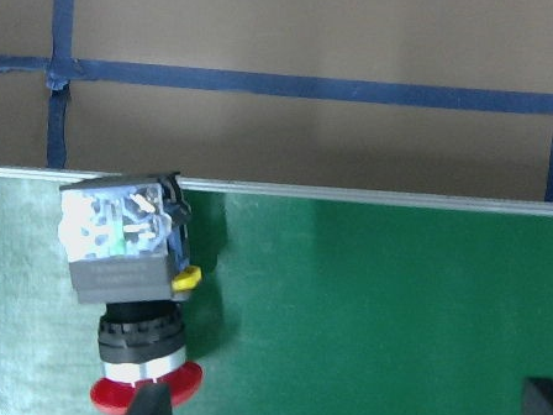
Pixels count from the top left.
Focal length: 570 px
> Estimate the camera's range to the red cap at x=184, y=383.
Roughly 208 millimeters
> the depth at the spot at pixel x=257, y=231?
Roughly 215 millimeters
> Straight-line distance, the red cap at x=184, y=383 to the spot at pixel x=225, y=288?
Roughly 36 millimeters
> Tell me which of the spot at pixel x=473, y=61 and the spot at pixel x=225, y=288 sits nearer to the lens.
The spot at pixel x=225, y=288
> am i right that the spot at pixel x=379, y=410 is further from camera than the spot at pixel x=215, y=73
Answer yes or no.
No
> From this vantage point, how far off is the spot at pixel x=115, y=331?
Roughly 202 millimeters
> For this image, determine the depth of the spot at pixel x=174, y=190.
Roughly 200 millimeters
